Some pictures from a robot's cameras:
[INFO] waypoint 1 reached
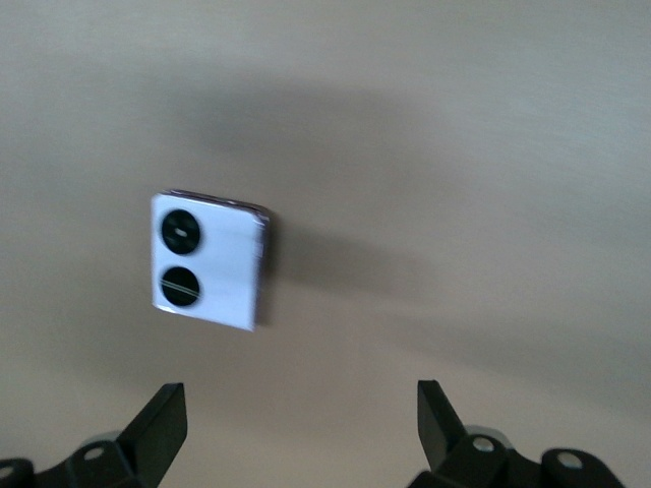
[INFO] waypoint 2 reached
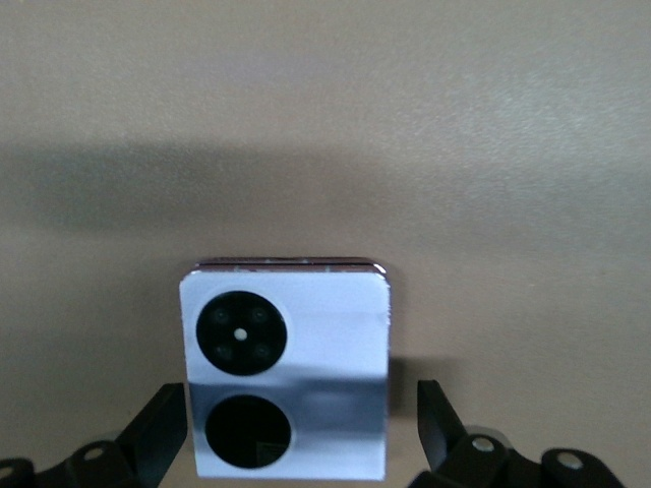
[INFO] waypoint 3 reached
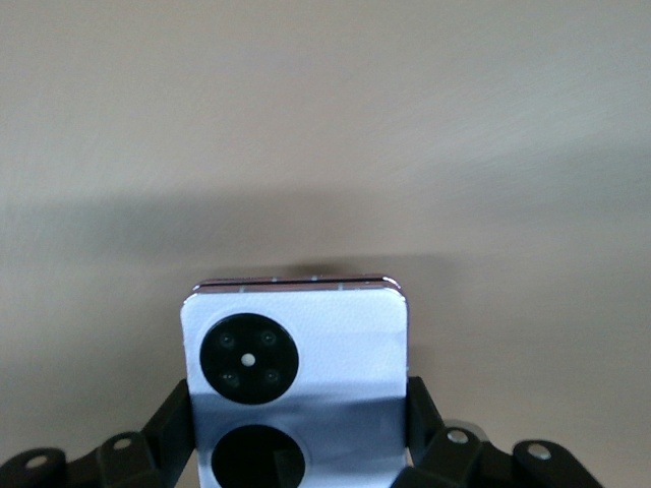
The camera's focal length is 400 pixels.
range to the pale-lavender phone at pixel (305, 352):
13.0 cm
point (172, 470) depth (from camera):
12.2 cm
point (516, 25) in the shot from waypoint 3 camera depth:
16.1 cm
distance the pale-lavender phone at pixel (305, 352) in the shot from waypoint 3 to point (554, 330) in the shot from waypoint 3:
12.2 cm
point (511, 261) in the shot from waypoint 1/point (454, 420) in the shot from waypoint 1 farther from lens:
Point (511, 261) in the shot from waypoint 1
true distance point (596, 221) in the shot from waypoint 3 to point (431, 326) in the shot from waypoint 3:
8.5 cm
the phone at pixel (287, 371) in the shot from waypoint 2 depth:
13.3 cm
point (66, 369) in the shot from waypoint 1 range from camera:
34.9 cm
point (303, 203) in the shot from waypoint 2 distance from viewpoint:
14.2 cm
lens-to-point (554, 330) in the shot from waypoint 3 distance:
18.0 cm
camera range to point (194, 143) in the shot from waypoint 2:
13.9 cm
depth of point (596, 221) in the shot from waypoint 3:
17.1 cm
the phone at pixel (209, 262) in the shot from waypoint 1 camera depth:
25.5 cm
